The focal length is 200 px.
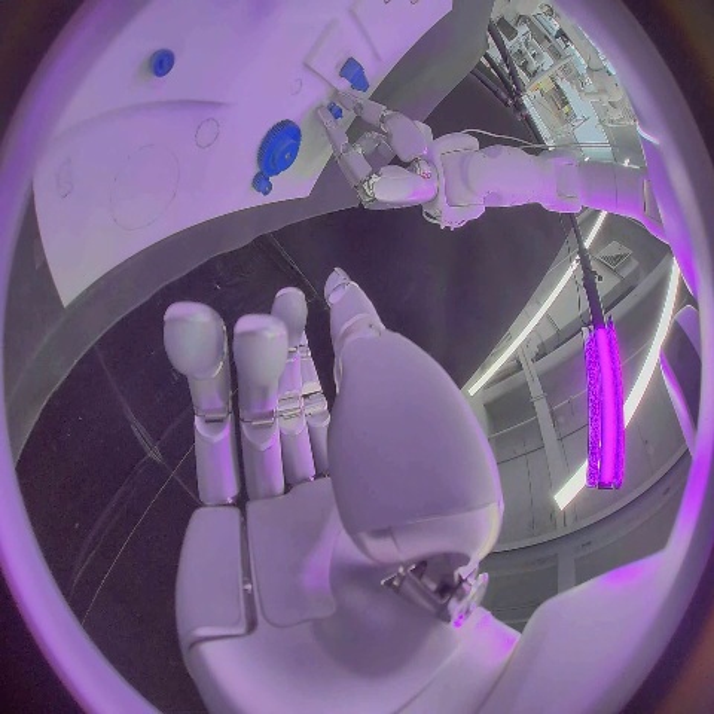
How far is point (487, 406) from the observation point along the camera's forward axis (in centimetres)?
251.0

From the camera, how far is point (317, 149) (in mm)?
252

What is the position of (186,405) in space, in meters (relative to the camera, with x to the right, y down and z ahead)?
(-0.551, 0.131, 0.540)

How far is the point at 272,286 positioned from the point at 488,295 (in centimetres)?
99.1

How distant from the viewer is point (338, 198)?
1.625ft

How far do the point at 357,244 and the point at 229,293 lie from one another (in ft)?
1.695

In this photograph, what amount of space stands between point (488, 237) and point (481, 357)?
548mm

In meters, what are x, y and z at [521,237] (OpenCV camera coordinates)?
(0.807, -0.452, 0.679)

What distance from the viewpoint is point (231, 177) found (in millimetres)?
169

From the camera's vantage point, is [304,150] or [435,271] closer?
[304,150]

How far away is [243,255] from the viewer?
0.679 m

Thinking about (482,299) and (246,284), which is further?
(482,299)

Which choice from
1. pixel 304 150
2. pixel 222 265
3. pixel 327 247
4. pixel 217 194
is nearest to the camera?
pixel 217 194

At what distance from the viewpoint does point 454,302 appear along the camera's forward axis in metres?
0.877

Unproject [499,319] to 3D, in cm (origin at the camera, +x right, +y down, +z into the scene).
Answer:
(79.3, -16.1, 89.3)

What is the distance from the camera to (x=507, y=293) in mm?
818

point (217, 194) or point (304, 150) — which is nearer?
point (217, 194)

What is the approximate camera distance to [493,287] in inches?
32.14

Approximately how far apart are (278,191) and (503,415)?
3.102 meters

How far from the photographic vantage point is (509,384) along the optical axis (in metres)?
2.253

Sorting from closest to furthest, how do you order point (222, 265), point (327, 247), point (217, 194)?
1. point (217, 194)
2. point (222, 265)
3. point (327, 247)

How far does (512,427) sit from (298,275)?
279.9 cm

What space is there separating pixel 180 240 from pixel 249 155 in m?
0.108
